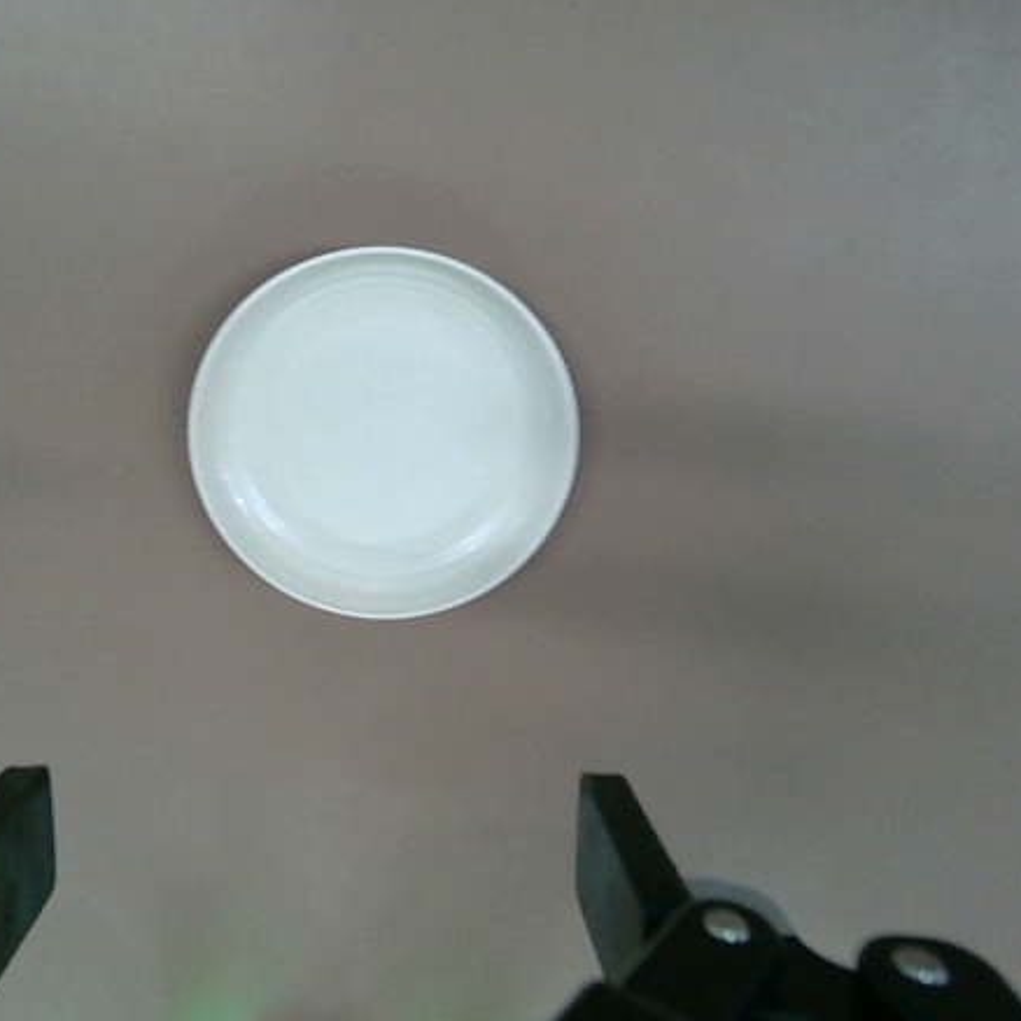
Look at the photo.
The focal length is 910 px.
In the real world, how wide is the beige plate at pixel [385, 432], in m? Something like 0.200 m.
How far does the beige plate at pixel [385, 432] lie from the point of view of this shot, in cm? It's about 48.2 cm away.
